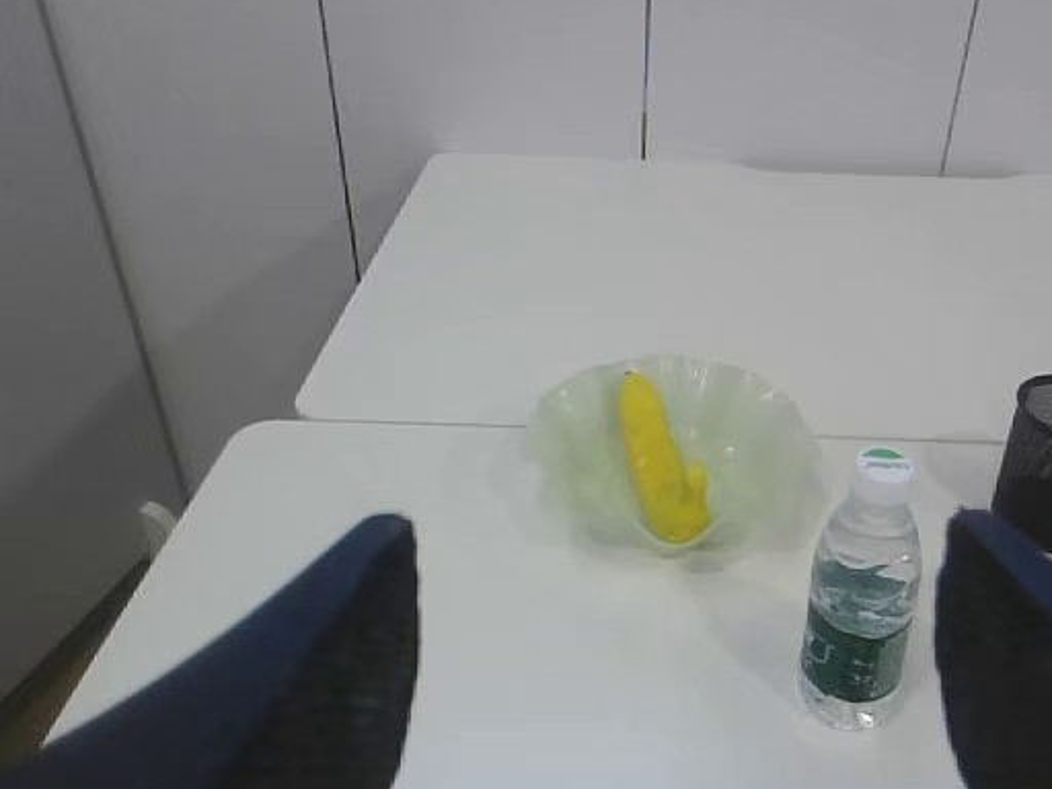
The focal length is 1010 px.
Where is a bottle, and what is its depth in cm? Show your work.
Location: (859, 588)
Edge pixels: (811, 581), (917, 595)
Span in the image = √((917 - 811)² + (595 - 581)²) = 107 px
Actual span ≈ 5.8 cm
Depth = focal length × actual span / span in the image = 1010 × 5.8 / 107 = 54.7 cm
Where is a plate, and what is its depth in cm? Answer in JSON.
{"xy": [578, 457], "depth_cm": 78.1}
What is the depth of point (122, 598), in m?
1.557
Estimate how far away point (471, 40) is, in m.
1.279
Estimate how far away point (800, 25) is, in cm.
127.0
